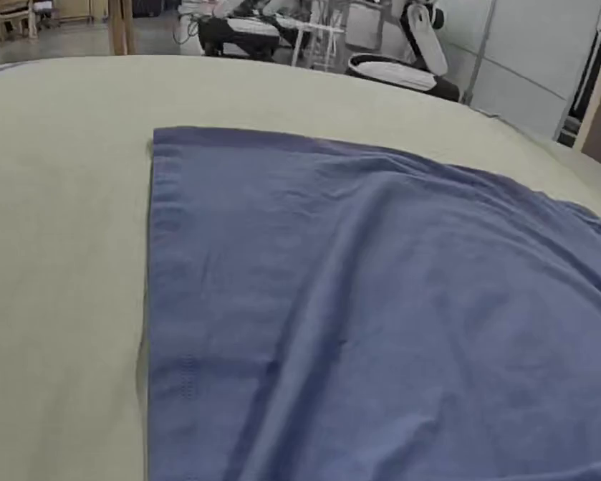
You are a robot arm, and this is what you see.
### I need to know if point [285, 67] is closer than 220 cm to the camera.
Yes

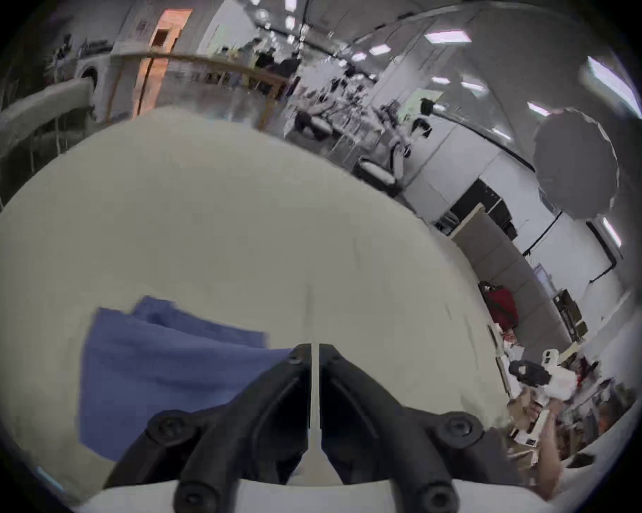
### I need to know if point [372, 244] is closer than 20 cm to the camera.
No

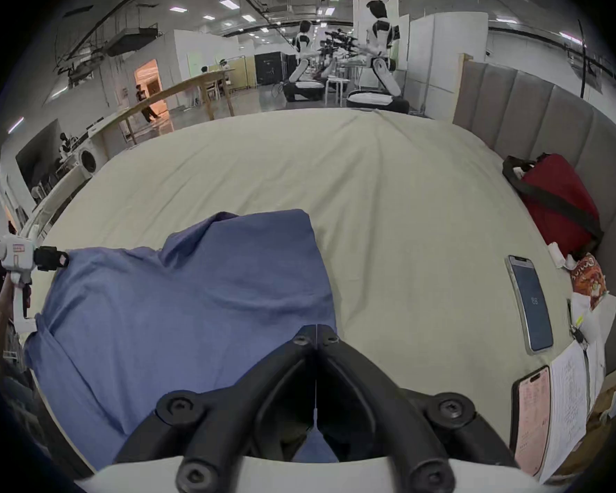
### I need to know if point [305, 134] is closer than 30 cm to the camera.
No

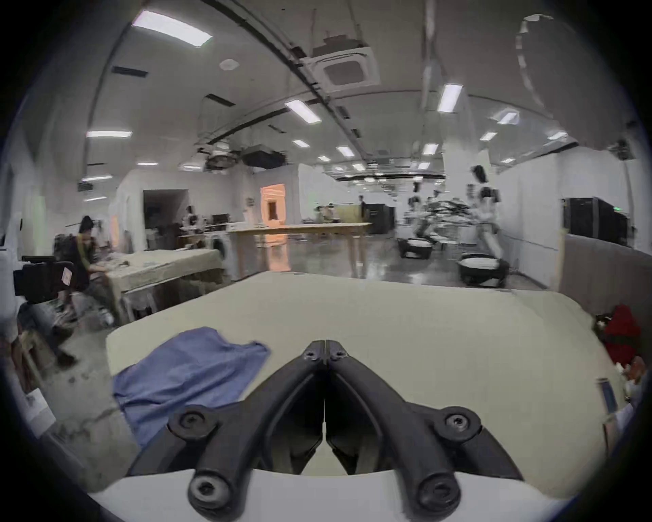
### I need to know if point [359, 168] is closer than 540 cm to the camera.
No

